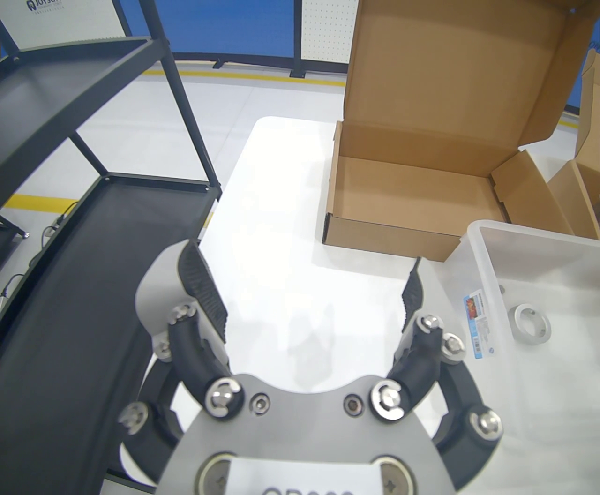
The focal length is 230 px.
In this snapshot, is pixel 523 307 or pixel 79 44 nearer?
pixel 523 307

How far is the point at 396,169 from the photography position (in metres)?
0.388

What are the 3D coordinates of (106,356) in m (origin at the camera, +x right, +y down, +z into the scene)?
(-0.336, 0.195, 0.387)

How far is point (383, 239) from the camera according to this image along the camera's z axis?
0.278 meters

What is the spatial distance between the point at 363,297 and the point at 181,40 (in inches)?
85.58

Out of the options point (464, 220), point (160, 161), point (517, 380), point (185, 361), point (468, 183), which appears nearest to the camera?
point (185, 361)

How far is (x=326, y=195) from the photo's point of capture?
355mm

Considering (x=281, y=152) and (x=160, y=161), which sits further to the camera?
(x=160, y=161)

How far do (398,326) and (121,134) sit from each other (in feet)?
5.645

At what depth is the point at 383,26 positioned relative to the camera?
10.48 inches

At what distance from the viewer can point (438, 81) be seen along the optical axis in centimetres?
29.6

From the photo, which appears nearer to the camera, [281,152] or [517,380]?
[517,380]

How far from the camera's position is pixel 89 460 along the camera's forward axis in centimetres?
30.2

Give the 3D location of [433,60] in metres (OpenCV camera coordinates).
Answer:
(0.191, -0.254, 0.282)

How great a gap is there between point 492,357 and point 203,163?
600 mm

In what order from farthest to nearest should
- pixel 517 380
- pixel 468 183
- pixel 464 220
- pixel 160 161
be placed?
pixel 160 161 > pixel 468 183 > pixel 464 220 > pixel 517 380

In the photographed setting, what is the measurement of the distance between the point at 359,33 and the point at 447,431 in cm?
40.0

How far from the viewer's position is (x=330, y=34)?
134.9cm

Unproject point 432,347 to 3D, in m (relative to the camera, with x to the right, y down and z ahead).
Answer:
(0.047, 0.033, 0.073)

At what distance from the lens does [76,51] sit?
1.153 feet

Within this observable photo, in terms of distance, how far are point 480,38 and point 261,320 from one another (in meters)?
0.450

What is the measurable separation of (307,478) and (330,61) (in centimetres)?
197.4

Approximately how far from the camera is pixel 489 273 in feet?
0.632
